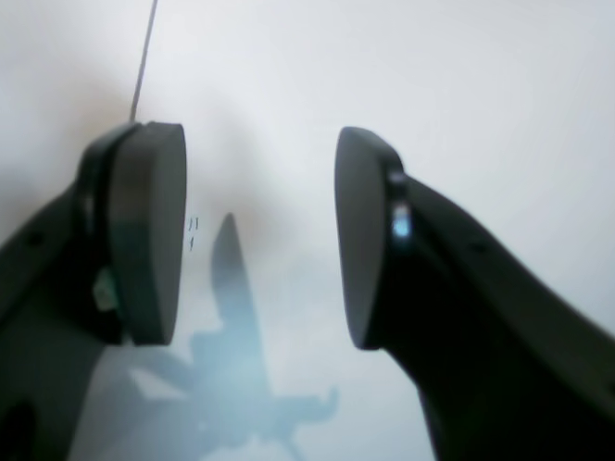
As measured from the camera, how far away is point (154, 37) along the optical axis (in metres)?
0.208

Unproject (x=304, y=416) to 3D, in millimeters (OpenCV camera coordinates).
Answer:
(-3, 93, 261)

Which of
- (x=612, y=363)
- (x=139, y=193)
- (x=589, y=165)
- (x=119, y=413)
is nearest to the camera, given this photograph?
(x=612, y=363)

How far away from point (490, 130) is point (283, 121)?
0.370ft

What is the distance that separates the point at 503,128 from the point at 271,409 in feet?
0.615

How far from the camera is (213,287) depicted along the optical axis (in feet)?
0.770

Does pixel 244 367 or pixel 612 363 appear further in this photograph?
pixel 244 367

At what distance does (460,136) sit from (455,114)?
0.46 inches

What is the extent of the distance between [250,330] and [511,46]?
0.197 m

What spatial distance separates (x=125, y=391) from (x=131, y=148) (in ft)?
0.563

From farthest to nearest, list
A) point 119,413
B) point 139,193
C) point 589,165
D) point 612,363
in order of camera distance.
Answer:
point 589,165 > point 119,413 > point 139,193 > point 612,363

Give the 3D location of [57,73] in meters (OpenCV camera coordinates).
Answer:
(-0.103, -0.065, 0.197)

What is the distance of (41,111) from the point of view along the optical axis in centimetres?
19.7

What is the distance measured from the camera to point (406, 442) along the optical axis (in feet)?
0.934

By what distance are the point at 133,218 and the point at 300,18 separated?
17.6cm

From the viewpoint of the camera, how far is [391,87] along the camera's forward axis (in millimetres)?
251

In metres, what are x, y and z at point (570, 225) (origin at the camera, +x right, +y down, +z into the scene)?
(0.145, -0.003, 0.301)

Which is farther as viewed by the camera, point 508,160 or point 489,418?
point 508,160

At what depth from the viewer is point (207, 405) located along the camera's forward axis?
0.243 m

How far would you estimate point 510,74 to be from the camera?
0.897 feet

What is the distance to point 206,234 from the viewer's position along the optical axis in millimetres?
230

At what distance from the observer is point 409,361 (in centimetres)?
9.3

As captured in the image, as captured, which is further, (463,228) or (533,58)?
(533,58)
